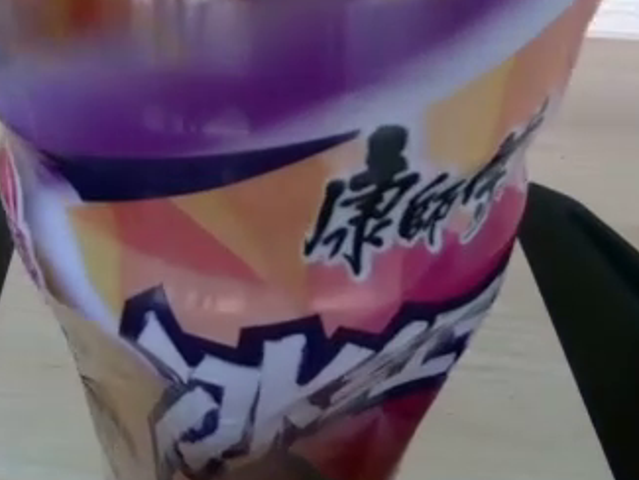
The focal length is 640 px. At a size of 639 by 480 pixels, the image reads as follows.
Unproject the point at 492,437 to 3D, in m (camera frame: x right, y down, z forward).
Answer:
(0.047, 0.055, 0.186)

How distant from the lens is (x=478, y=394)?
0.197 m

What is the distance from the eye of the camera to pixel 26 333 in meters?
0.200

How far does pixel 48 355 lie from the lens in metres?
0.194

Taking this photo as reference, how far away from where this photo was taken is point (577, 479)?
7.04 inches

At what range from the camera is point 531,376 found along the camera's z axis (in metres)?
0.203

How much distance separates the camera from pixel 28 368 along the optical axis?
18.9 cm

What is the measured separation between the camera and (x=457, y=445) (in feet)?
0.599

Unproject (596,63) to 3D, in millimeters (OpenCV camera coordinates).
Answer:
(153, -99, 384)

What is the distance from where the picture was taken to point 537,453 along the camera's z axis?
0.183 metres

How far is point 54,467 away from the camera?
16.5cm

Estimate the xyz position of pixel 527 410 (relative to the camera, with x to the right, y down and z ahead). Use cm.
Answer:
(5.8, 4.9, 19.4)
